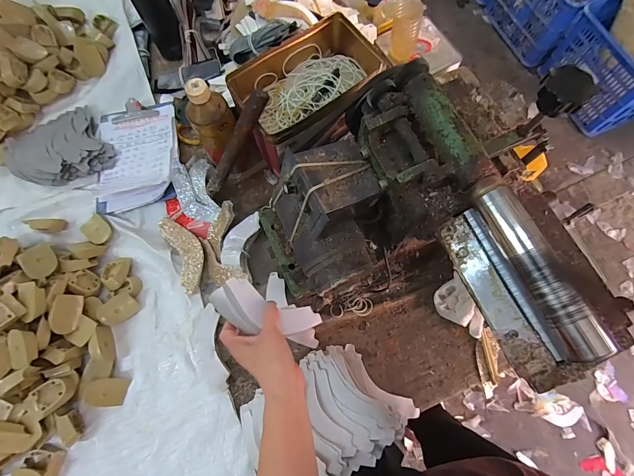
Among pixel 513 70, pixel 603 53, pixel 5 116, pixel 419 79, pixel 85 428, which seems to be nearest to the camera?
pixel 419 79

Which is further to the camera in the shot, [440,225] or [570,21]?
[570,21]

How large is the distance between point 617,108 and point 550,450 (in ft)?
4.139

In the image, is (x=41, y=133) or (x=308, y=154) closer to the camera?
(x=308, y=154)

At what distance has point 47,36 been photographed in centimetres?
67.6

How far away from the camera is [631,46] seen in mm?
1235

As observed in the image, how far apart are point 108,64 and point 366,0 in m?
0.873

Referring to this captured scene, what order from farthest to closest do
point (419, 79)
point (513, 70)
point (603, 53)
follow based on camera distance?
point (513, 70) → point (603, 53) → point (419, 79)

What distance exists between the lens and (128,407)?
503 mm

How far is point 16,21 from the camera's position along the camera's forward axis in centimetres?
65.1

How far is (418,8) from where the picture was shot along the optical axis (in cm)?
99.3

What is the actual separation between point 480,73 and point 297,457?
1788mm

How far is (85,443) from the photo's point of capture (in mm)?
494

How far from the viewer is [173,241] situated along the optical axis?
553 millimetres

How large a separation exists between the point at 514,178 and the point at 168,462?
596 mm

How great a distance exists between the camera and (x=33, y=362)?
1.540 ft

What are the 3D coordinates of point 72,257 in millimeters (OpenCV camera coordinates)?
(-407, 33, 546)

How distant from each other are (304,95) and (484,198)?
0.339 metres

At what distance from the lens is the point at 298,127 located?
0.487 meters

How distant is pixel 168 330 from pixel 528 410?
47.68 inches

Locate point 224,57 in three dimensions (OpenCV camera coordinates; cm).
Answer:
(-19.1, -37.0, 67.5)

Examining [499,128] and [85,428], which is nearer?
[499,128]

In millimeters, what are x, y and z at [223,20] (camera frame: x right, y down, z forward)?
(-191, -442, 670)
